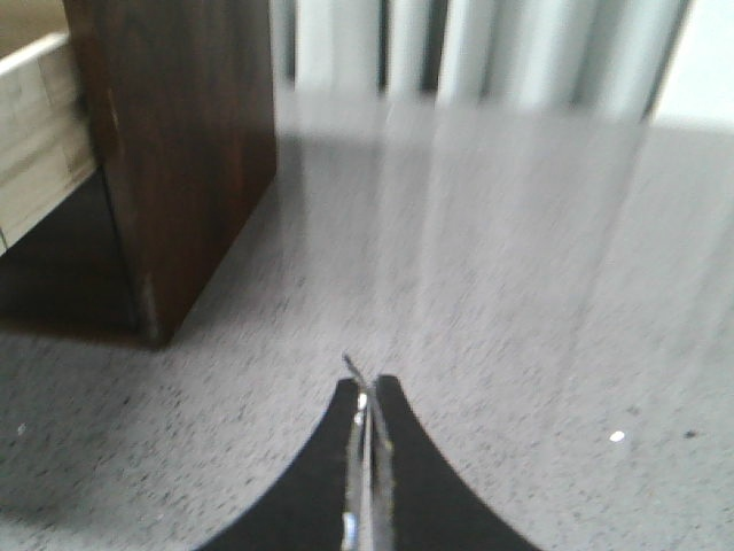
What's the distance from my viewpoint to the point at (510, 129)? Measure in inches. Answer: ~26.2 inches
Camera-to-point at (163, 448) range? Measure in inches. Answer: ~11.1 inches
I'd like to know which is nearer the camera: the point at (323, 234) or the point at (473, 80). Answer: The point at (323, 234)
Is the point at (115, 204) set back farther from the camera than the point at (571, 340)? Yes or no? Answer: No
